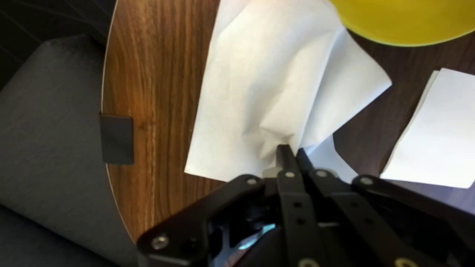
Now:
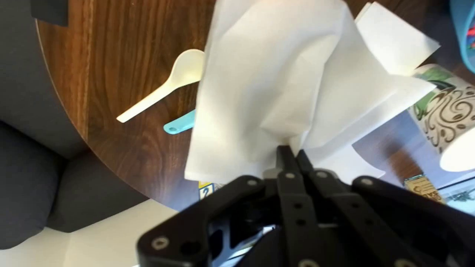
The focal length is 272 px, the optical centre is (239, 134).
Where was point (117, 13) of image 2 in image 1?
[176, 142]
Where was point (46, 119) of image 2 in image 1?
[116, 236]
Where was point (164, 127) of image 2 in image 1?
hidden
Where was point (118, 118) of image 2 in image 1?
hidden
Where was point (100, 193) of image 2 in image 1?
out of view
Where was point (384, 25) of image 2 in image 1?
[459, 88]
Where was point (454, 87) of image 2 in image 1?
out of view
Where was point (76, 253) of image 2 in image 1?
out of view
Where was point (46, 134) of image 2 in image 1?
[116, 252]
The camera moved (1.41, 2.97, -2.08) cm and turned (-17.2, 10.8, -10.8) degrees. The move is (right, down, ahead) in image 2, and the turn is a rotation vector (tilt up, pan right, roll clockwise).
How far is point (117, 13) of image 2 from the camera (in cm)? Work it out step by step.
Match in image 1: (176, 142)
Lens distortion: small
With the camera's turn undone = (176, 142) rotated by (17.2, -10.8, 10.8) degrees = (122, 38)
Shift in y = 38 − 13 = 25 px
Pixels from centre = 38 − 134 = -96 px
Depth = (focal length × move down − pixels from centre × move ahead) / shift = (272 × 2.97 − (-96) × (-2.08)) / 25 = (807.84 − 199.68) / 25 = 608.16 / 25 = 24.3 cm
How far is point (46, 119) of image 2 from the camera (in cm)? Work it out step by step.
Match in image 1: (116, 236)
Lens distortion: small
With the camera's turn undone = (116, 236) rotated by (17.2, -10.8, 10.8) degrees = (46, 126)
Shift in y = 126 − 119 = 7 px, too small to triangulate
Estimated depth ≈ 109.5 cm
